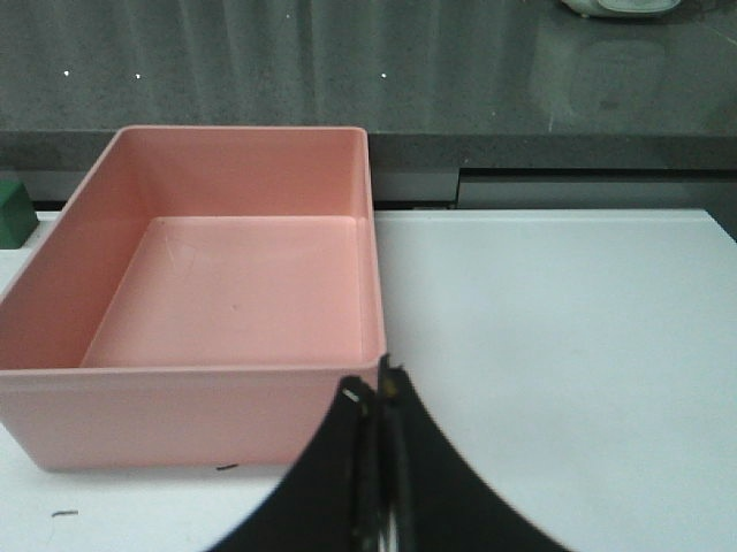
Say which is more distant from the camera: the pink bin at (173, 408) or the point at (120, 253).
the point at (120, 253)
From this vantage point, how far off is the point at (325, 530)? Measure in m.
0.065 m
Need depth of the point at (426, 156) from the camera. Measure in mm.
600 mm
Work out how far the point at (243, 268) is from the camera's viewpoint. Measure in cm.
54.4 cm
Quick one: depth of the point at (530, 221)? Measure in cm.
62.2 cm
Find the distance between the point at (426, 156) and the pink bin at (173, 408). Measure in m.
0.376 m
